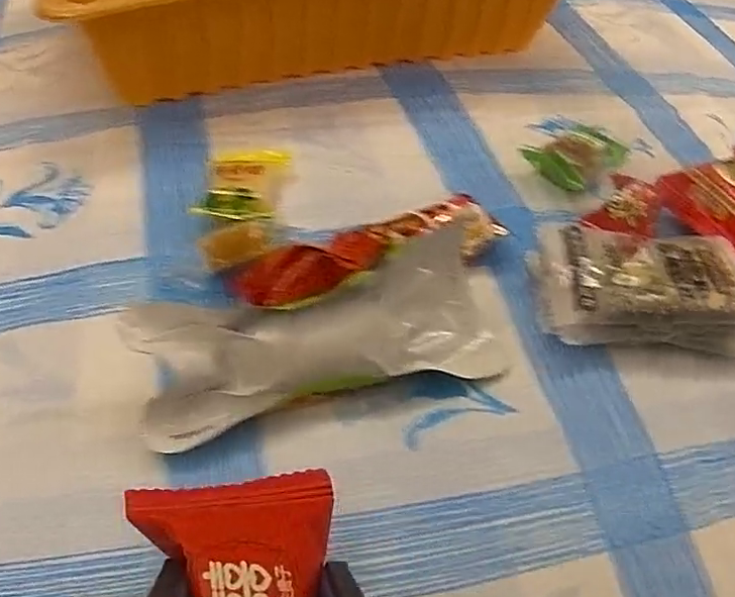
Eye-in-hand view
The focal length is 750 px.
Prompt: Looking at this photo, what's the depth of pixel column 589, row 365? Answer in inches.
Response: 9.5

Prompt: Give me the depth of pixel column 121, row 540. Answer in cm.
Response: 18.7

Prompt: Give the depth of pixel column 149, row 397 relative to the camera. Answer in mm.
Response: 220

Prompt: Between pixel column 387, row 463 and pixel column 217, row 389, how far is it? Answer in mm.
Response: 53

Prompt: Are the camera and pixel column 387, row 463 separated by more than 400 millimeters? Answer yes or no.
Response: No.

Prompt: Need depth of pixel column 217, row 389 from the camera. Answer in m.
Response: 0.208

